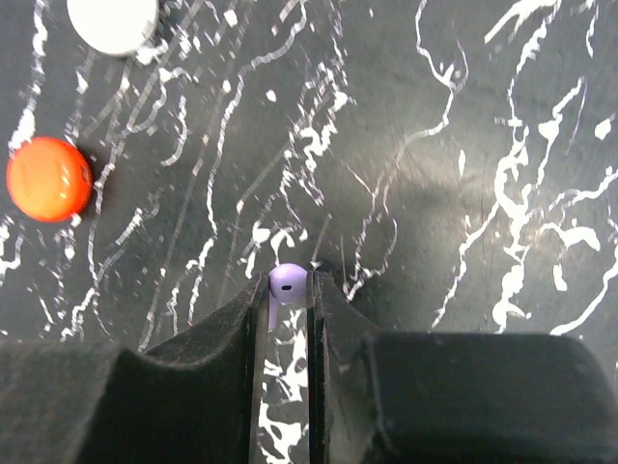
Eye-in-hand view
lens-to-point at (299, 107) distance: 197 mm
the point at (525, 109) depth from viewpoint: 172 mm
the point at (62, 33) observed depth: 230 mm
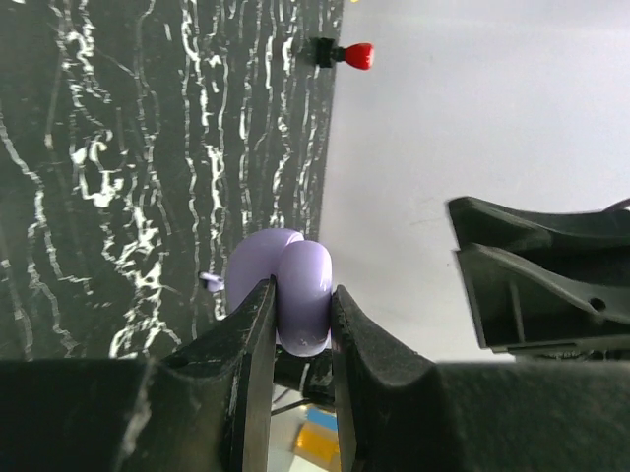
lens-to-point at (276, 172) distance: 493 mm
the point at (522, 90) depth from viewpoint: 623 mm
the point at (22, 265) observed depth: 190 mm
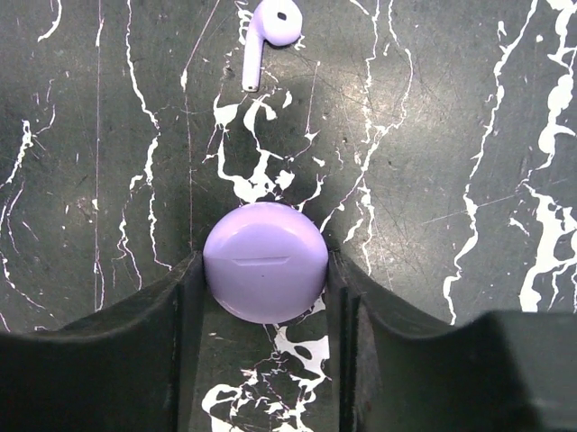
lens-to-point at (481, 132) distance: 138 mm
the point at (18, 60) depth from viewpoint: 131 mm
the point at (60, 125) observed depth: 137 mm
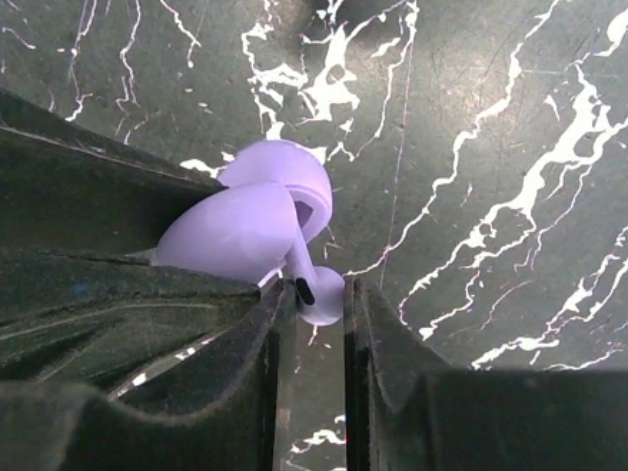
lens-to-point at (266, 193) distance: 126 mm
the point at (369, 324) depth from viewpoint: 105 mm
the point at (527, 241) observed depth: 258 mm
